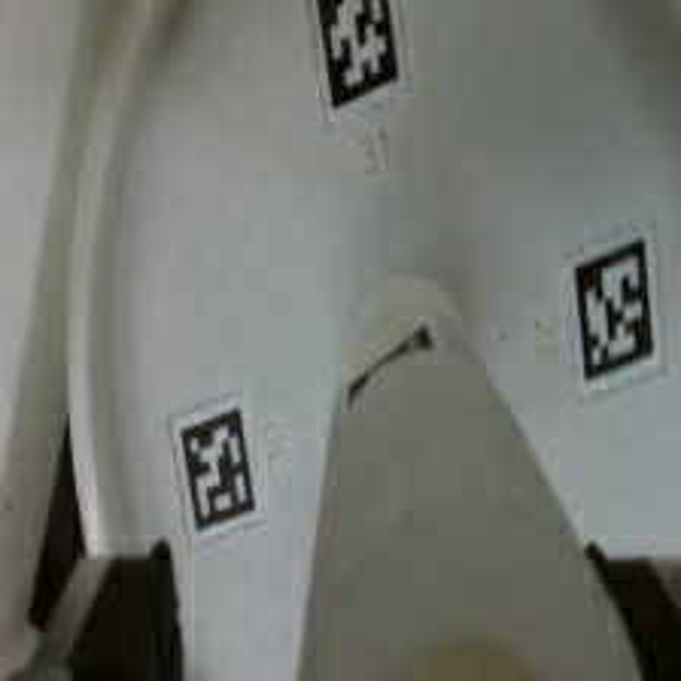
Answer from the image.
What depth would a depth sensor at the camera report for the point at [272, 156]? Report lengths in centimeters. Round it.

15 cm

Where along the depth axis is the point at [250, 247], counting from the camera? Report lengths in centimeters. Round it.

15 cm

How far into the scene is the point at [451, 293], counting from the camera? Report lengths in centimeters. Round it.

15 cm

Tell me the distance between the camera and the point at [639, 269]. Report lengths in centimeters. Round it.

15 cm

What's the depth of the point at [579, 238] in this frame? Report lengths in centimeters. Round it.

15 cm

